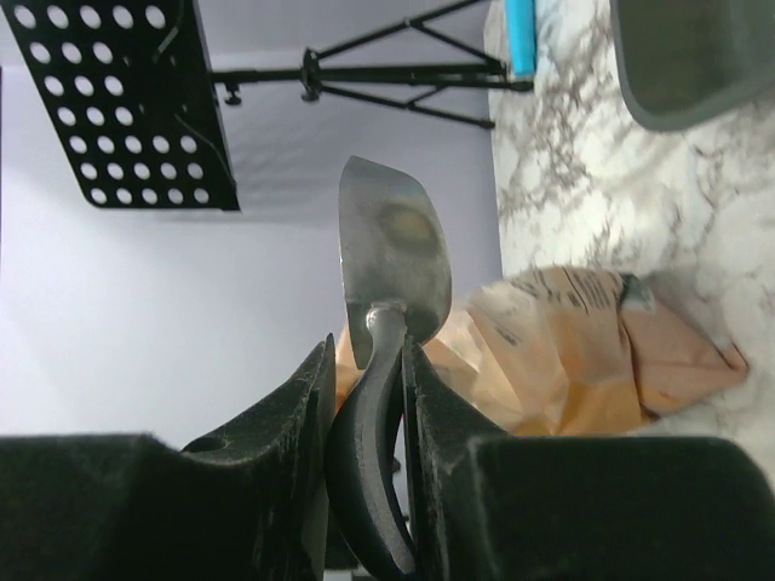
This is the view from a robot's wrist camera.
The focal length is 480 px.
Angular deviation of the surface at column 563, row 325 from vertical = 14 degrees
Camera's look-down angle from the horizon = 1 degree
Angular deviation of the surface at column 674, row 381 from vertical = 32 degrees
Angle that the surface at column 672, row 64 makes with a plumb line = 12 degrees
